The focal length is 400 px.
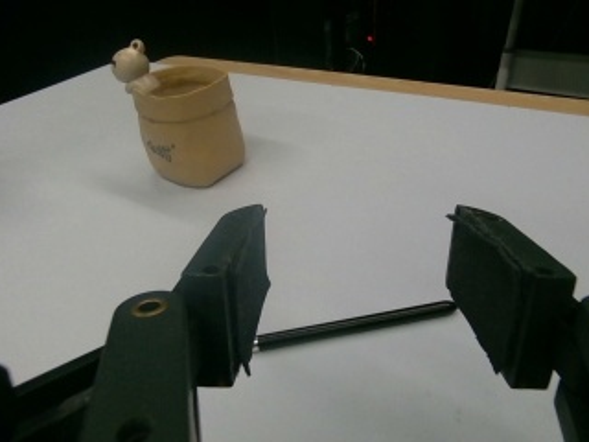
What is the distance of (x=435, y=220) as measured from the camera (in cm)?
26.0

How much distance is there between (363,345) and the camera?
0.634 feet

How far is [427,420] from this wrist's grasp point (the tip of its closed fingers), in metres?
0.099

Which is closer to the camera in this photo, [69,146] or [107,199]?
[107,199]

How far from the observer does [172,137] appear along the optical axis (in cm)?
30.2

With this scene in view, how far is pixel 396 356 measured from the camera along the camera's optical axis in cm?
18.6

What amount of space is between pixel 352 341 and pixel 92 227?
0.215 metres

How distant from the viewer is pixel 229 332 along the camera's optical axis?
77 millimetres

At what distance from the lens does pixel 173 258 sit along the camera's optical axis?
0.264 m

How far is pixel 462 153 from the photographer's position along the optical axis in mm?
321

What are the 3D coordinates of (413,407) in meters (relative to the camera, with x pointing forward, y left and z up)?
(0.166, -0.051, -0.079)

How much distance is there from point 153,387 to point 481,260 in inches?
2.68

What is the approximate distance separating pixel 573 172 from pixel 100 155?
41.4cm

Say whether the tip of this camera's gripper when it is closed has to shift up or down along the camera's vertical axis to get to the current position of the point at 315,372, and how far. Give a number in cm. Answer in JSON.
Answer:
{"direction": "down", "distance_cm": 6.4}

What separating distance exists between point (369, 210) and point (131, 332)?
0.744 ft

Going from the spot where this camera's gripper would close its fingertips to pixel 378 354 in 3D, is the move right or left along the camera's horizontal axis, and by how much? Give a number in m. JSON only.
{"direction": "right", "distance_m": 0.023}

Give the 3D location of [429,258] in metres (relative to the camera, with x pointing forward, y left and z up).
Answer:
(0.233, -0.081, -0.022)

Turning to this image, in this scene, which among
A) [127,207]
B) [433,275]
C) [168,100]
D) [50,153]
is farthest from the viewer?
[50,153]

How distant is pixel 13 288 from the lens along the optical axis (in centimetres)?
26.2

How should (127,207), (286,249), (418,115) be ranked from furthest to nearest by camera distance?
(418,115), (127,207), (286,249)

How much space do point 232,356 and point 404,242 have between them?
7.36 inches

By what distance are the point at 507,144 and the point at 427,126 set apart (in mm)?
73

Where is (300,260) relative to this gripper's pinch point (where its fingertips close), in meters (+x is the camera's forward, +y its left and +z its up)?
(0.135, 0.013, -0.018)

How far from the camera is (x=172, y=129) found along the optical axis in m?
0.298

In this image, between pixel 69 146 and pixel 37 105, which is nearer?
pixel 69 146

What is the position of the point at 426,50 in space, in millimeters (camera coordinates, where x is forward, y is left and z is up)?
(1601, -541, 699)

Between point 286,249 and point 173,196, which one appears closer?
point 286,249
